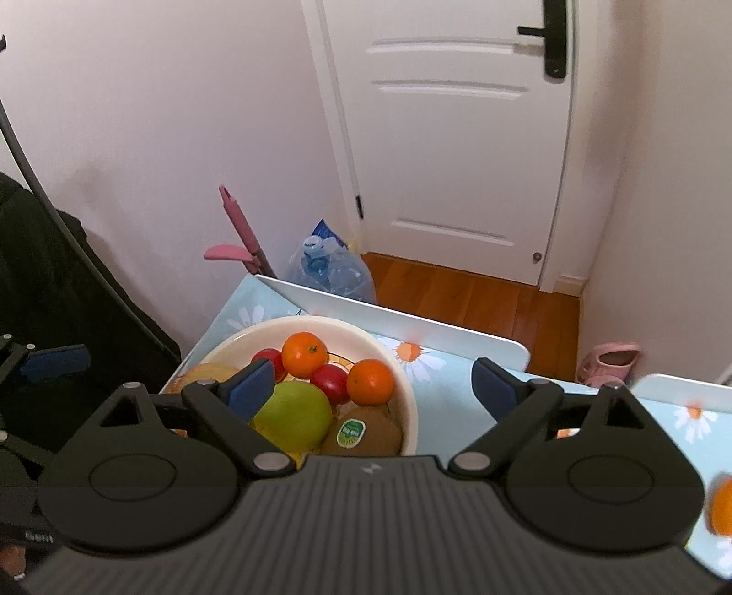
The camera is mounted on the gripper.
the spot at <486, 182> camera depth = 107 cm
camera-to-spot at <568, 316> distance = 117 cm
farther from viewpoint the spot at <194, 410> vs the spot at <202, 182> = The spot at <202, 182>
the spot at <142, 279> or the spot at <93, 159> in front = The spot at <93, 159>
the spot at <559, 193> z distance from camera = 97 cm
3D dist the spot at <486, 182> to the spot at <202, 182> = 87 cm
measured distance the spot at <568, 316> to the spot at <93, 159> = 153 cm
